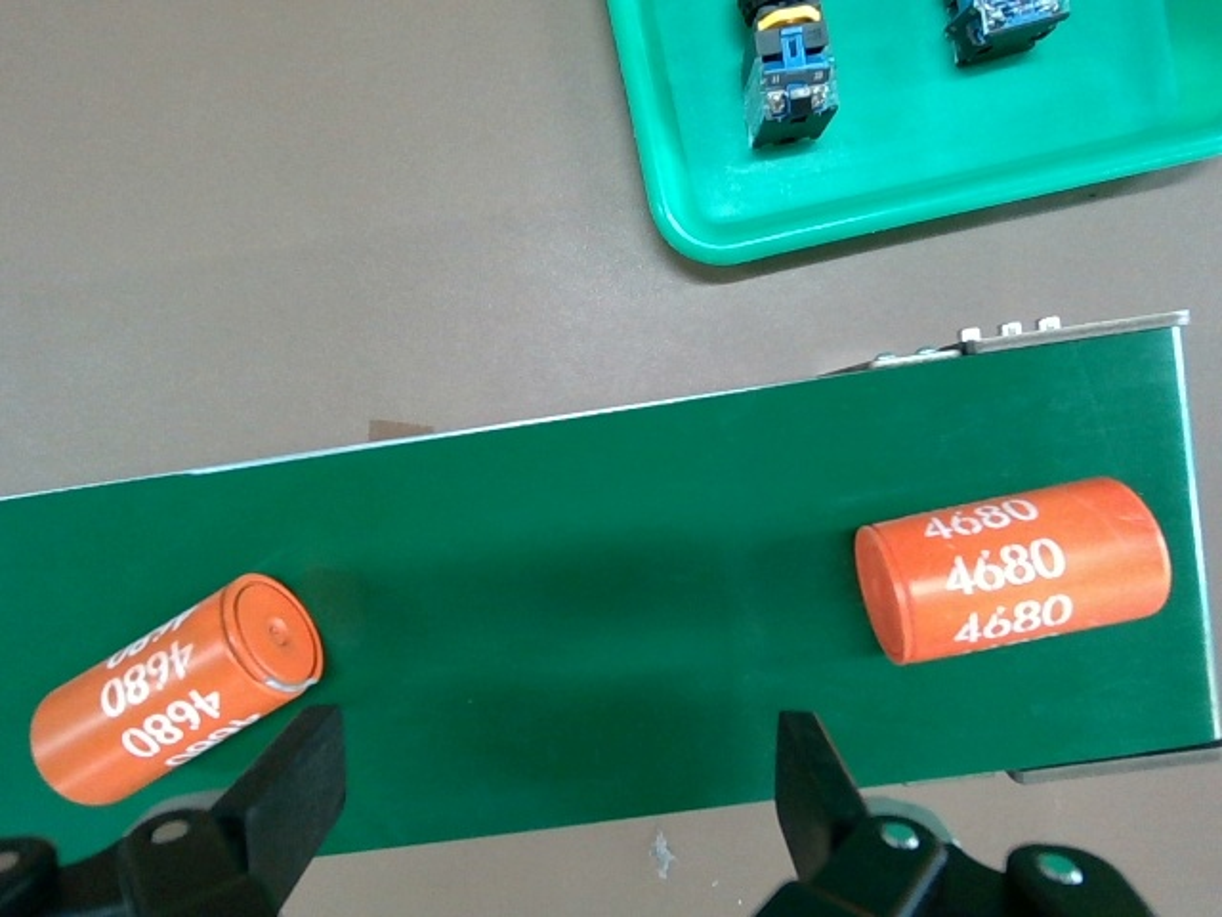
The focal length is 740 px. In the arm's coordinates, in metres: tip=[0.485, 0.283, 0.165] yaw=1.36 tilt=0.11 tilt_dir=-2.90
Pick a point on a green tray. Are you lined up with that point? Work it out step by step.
Green tray: at (575, 612)
Spot straight below the gripper: (595, 624)
Gap right in the picture: about -0.007 m
Gap up in the picture: about 0.004 m
Picture right, in the arm's axes = (cos(yaw), sin(yaw)) = (cos(1.36), sin(1.36)) = (0.209, 0.978)
Picture up, in the arm's axes = (-sin(yaw), cos(yaw)) = (-0.978, 0.209)
Move = gap right * picture right + gap up * picture up = -0.007 * (0.209, 0.978) + 0.004 * (-0.978, 0.209) = (-0.005, -0.006) m
Goal = tip + move = (0.485, 0.283) + (-0.005, -0.006) = (0.480, 0.277) m
Length of the move = sqrt((-0.005)^2 + (-0.006)^2) = 0.008 m
Lined up (within 0.02 m)? 0.008 < 0.02, so yes
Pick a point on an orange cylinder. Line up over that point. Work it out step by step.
Orange cylinder: at (239, 654)
Spot straight below the gripper: (595, 624)
Gap right in the picture: about -0.113 m
Gap up in the picture: about -0.003 m
Picture right, in the arm's axes = (cos(yaw), sin(yaw)) = (cos(1.36), sin(1.36)) = (0.209, 0.978)
Picture up, in the arm's axes = (-sin(yaw), cos(yaw)) = (-0.978, 0.209)
Move = gap right * picture right + gap up * picture up = -0.113 * (0.209, 0.978) + (-0.003) * (-0.978, 0.209) = (-0.021, -0.111) m
Goal = tip + move = (0.485, 0.283) + (-0.021, -0.111) = (0.464, 0.172) m
Length of the move = sqrt((-0.021)^2 + (-0.111)^2) = 0.113 m
Lined up to begin with (within 0.02 m)? 0.113 >= 0.02, so no
